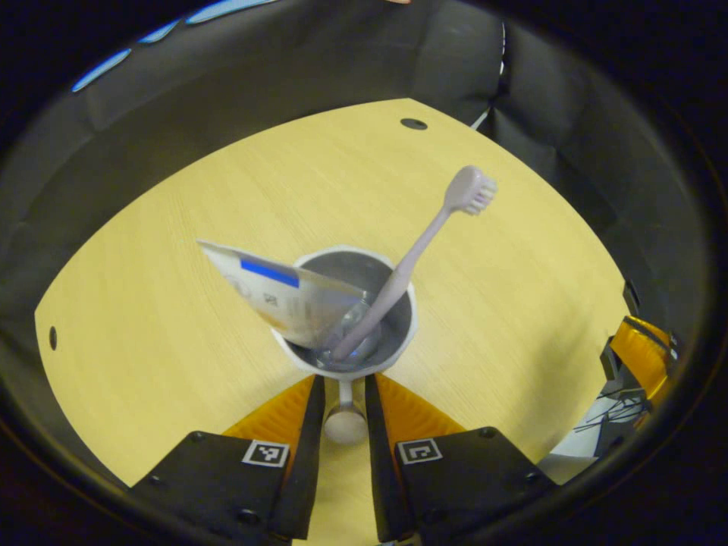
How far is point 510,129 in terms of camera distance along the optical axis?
0.497 m

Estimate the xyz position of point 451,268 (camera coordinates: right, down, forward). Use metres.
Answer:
(0.116, -0.007, 0.306)

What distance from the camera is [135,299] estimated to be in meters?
0.254

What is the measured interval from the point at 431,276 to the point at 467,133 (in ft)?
1.563

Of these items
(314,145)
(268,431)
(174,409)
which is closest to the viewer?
(268,431)

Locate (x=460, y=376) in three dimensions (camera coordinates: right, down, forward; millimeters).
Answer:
(117, 137, 247)

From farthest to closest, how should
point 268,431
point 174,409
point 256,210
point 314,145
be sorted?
point 314,145 > point 256,210 > point 174,409 > point 268,431

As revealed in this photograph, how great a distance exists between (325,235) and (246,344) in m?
0.188

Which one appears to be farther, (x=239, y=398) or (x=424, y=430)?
(x=239, y=398)

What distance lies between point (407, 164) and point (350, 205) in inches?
6.03

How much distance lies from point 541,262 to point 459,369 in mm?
245

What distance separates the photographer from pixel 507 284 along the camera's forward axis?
301 millimetres

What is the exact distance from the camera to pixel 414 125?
0.461 m

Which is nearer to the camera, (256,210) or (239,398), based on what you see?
(239,398)

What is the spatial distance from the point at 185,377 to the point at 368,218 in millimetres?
352

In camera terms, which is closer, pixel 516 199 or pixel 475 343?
pixel 475 343

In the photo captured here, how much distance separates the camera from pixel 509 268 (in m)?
0.312

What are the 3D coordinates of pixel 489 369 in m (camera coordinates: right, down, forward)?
(0.159, 0.133, 0.250)

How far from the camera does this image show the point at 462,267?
308 mm

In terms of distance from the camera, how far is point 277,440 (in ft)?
0.226

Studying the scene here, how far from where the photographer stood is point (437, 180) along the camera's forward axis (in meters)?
0.378

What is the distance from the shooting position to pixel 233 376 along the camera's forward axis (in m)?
0.230

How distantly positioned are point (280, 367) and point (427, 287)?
20.4 cm
